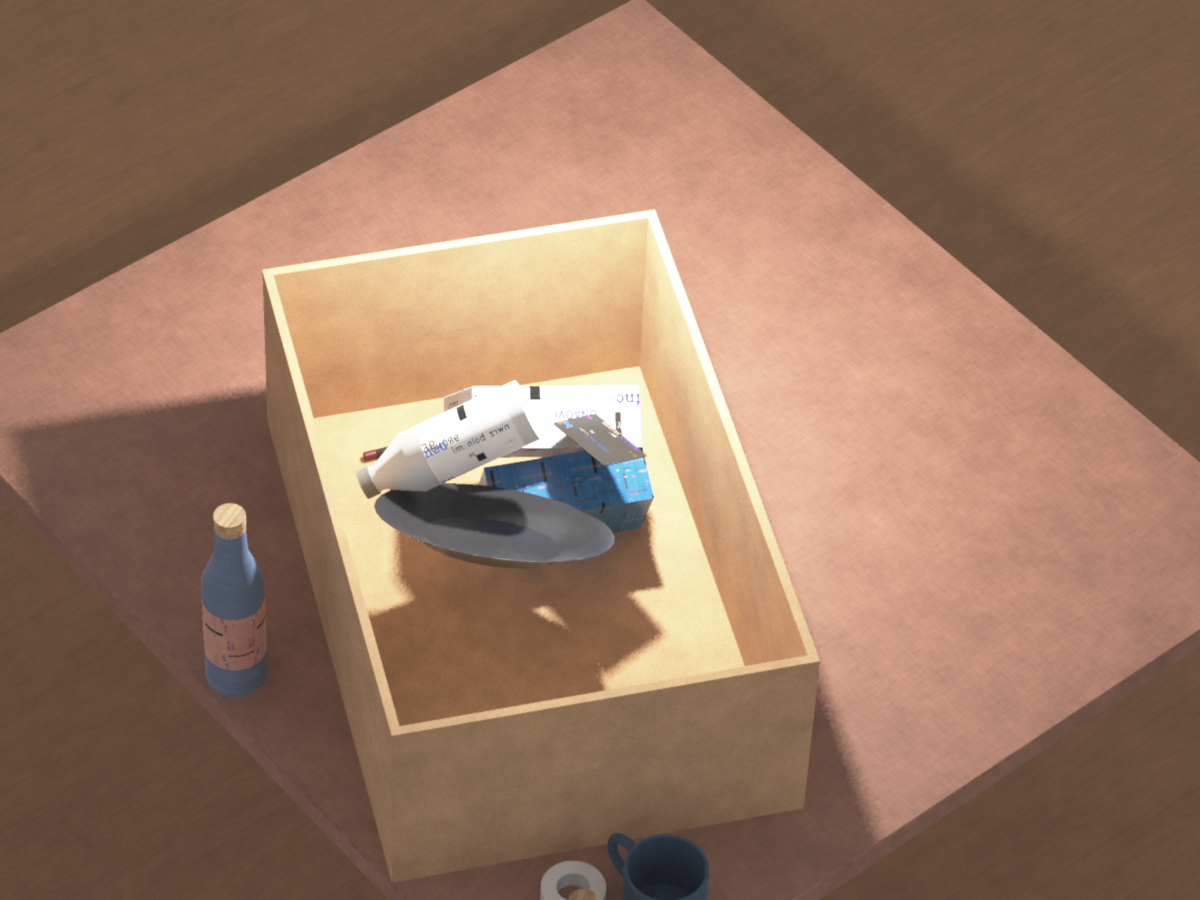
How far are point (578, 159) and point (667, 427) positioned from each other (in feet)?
1.406

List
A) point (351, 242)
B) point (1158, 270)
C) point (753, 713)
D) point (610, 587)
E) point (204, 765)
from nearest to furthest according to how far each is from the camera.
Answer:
point (753, 713)
point (610, 587)
point (351, 242)
point (204, 765)
point (1158, 270)

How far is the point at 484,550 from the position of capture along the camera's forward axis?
409.8 cm

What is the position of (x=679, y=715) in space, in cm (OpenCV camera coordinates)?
(7.3, 24.3, 396.1)

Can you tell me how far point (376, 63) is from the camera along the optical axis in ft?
19.413

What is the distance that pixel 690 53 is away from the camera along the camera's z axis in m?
4.824

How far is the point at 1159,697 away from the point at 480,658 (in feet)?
4.161

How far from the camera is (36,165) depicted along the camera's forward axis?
226.78 inches

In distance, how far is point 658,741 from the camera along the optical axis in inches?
156.77

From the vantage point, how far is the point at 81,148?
5785 millimetres

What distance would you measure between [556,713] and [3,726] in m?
1.381

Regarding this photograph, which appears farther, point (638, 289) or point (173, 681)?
point (173, 681)

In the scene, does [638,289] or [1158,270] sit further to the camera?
[1158,270]

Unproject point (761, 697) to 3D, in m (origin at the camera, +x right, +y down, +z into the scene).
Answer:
(0.148, 0.227, 3.972)

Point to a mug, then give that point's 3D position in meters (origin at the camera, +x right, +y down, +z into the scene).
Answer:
(660, 868), at (0.056, 0.390, 4.027)

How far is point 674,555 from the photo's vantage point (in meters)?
4.321

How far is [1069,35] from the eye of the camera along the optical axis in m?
6.003

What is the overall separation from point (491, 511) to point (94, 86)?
184.3 cm

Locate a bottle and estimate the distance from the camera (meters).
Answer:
[454, 443], 4.141 meters
